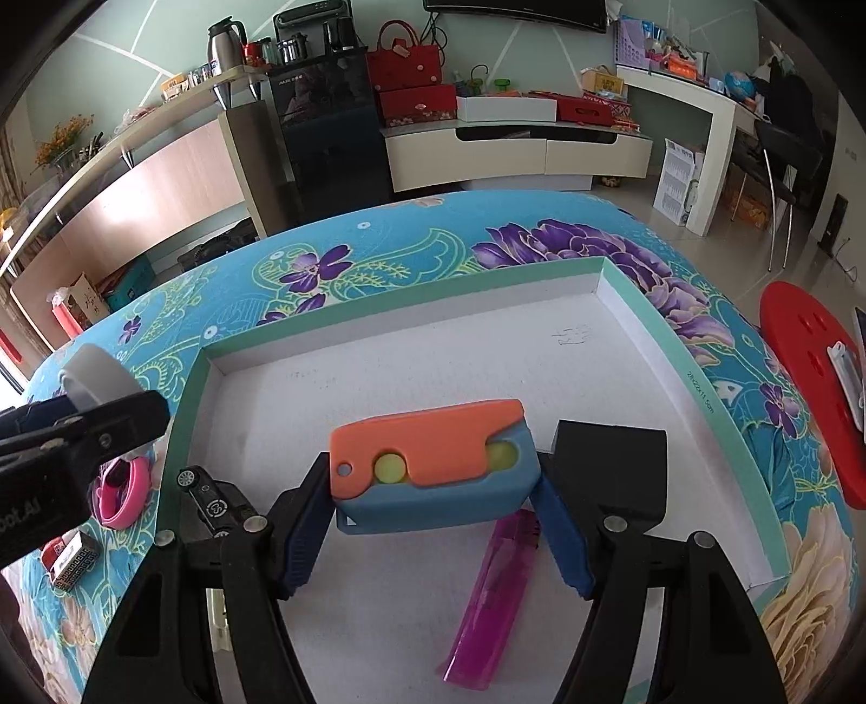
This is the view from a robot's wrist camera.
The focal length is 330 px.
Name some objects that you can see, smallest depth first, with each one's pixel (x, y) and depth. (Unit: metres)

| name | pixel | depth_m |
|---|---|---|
| pink lighter | [478, 646] | 0.093 |
| white cardboard box lid | [376, 617] | 0.112 |

